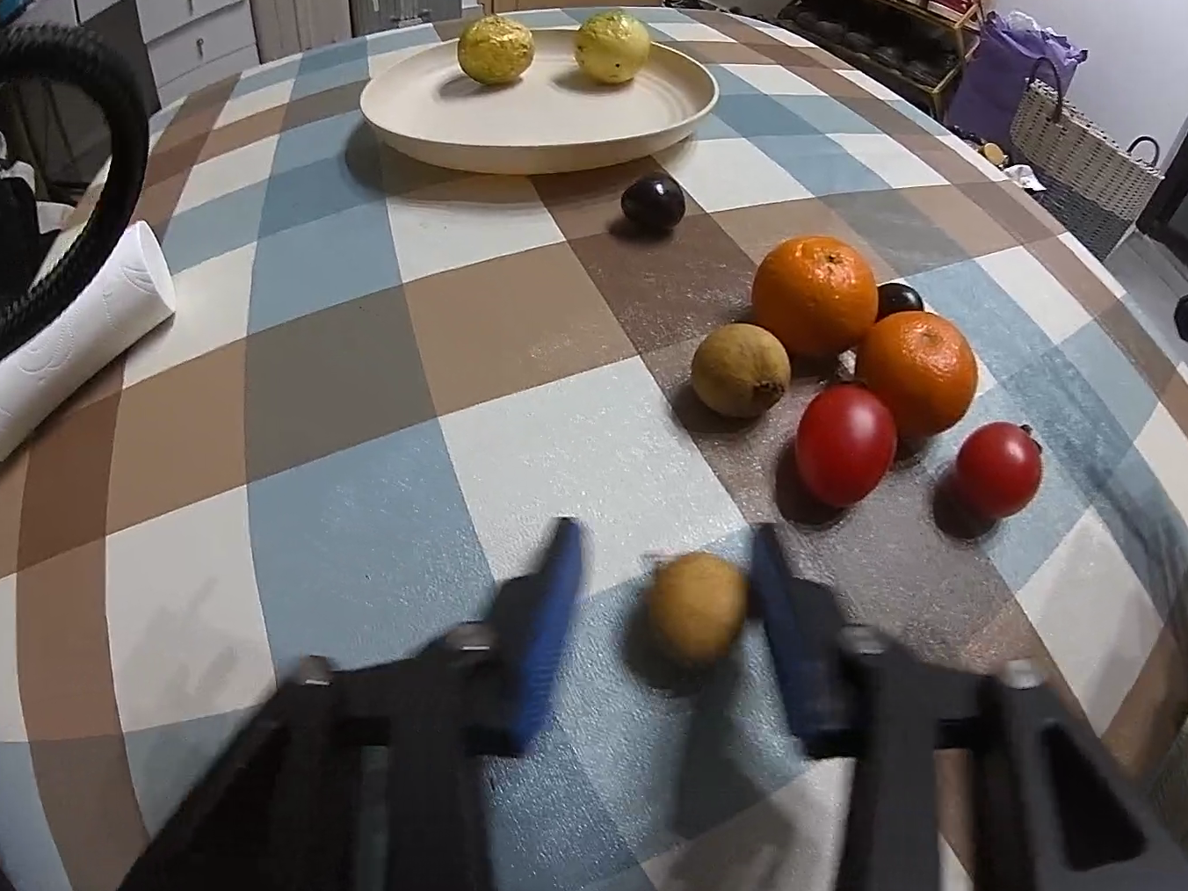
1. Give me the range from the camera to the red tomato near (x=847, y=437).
14.9cm or so.
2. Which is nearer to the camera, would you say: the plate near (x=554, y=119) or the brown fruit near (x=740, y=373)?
The brown fruit is nearer the lens.
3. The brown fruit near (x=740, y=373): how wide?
The brown fruit near (x=740, y=373): about 3.1cm.
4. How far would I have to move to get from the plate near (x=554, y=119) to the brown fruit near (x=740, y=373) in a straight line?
22.2cm or so.
